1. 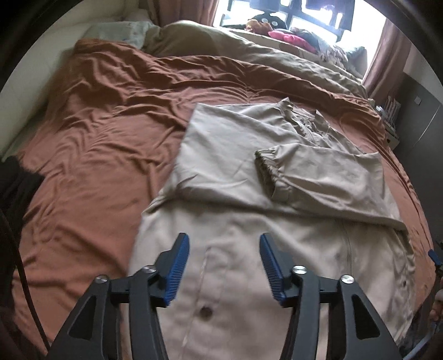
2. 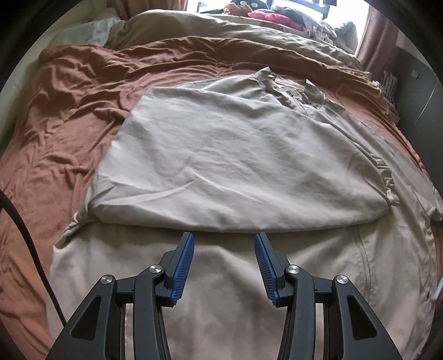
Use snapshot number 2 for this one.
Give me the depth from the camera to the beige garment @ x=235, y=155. I'd estimate 20.2 cm.
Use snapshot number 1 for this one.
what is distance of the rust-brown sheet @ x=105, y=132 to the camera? Looks like 32.2 cm.
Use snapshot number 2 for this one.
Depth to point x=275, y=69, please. About 41.7 cm from the camera.
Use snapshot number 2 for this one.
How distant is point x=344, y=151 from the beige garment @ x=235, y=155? Looks like 18.0 cm.
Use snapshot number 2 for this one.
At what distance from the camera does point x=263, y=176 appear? That's 18.6 cm.
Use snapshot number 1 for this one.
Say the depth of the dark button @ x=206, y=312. About 15.8 cm.
